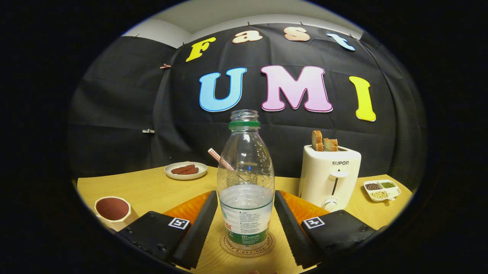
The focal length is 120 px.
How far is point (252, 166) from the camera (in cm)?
11.2
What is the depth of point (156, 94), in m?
0.89
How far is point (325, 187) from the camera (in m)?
0.20
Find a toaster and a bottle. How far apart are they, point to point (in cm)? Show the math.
Toaster: pixel (330, 176), depth ≈ 19.3 cm
Bottle: pixel (246, 182), depth ≈ 10.9 cm
Offset across the image ≈ 16.4 cm
Depth offset = 19.3 - 10.9 = 8.4 cm
Straight-line distance = sqrt(offset across the image^2 + depth offset^2) = sqrt(16.4^2 + 8.4^2) = 18.4 cm
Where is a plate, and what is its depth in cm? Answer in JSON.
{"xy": [187, 177], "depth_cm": 42.8}
